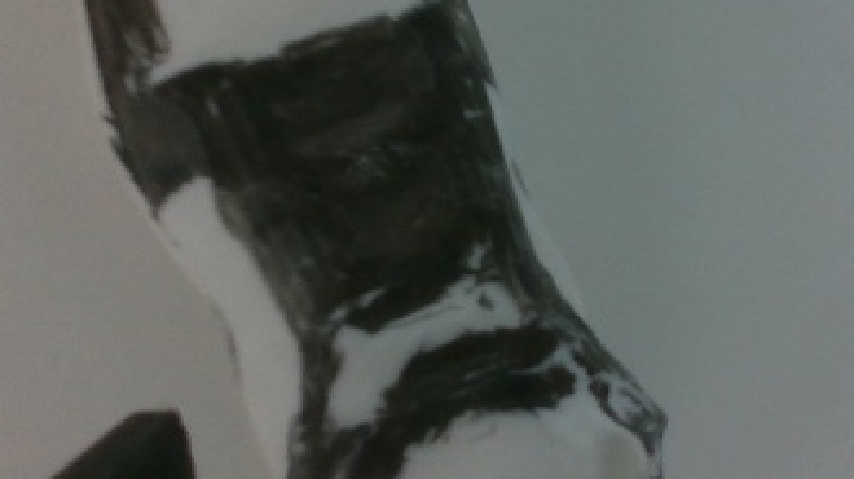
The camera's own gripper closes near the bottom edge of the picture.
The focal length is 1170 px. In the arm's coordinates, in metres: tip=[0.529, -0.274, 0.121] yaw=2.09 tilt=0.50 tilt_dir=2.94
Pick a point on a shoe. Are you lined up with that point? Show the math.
Shoe: at (348, 231)
Where the gripper would land: (534, 441)
Offset right in the picture ≈ -0.017 m
Offset up in the picture ≈ 0.023 m
Picture right, in the arm's axes = (cos(yaw), sin(yaw)) = (cos(2.09), sin(2.09)) = (-0.496, 0.868)
Picture up, in the arm's axes = (-sin(yaw), cos(yaw)) = (-0.868, -0.496)
Move = offset right × picture right + offset up × picture up = -0.017 × (-0.496, 0.868) + 0.023 × (-0.868, -0.496) = (-0.012, -0.026) m
Target = tip + move = (0.529, -0.274) + (-0.012, -0.026) = (0.517, -0.300) m
Length of the move = √((-0.012)² + (-0.026)²) = 0.029 m
Lined up (within 0.02 m)? 0.029 ≥ 0.02, so no
